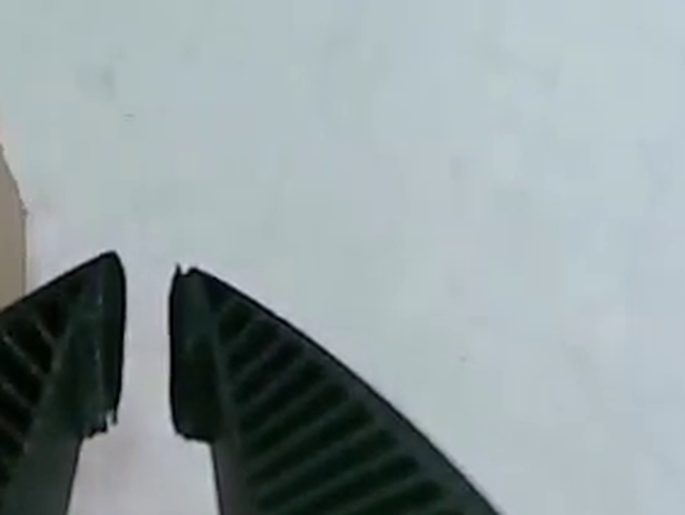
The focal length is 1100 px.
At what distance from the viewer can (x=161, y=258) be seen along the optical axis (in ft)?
0.73

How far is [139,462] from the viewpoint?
0.21 metres

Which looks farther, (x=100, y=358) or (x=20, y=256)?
(x=20, y=256)

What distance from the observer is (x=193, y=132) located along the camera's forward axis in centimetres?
23.7

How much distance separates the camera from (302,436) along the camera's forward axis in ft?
0.36

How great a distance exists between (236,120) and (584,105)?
0.07 meters

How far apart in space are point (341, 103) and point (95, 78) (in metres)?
0.06

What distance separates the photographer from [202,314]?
13.2cm

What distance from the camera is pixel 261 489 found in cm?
10.2

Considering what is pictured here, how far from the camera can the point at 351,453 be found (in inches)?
4.23

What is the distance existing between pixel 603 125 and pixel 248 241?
0.08 meters

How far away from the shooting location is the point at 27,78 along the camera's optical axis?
241mm

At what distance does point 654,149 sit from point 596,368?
50mm

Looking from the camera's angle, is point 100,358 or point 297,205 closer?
point 100,358

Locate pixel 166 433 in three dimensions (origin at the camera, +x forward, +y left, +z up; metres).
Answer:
(0.209, 0.033, -0.033)

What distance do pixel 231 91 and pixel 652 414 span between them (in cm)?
10.5

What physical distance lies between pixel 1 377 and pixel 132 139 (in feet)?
0.42

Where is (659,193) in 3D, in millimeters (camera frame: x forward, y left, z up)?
(235, -63, 13)

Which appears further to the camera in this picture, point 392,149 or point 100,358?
point 392,149

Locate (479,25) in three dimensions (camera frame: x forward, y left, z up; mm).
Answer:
(250, -30, 52)

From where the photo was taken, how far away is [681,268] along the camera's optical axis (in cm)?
22.8
